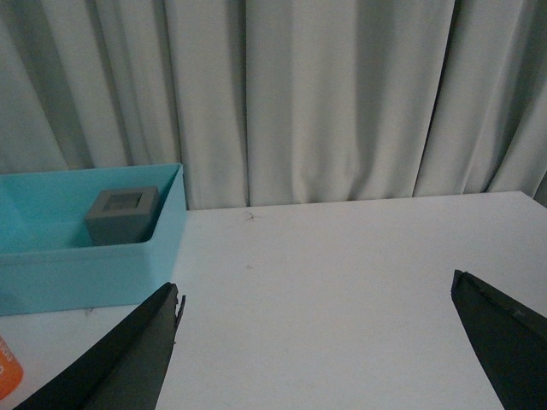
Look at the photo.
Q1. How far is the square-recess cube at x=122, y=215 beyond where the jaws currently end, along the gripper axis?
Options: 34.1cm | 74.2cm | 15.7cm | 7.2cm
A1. 34.1cm

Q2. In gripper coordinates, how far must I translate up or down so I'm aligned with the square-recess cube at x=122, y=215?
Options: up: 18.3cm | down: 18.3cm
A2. down: 18.3cm

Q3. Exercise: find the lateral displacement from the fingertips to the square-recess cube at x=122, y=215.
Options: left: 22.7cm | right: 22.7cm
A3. left: 22.7cm

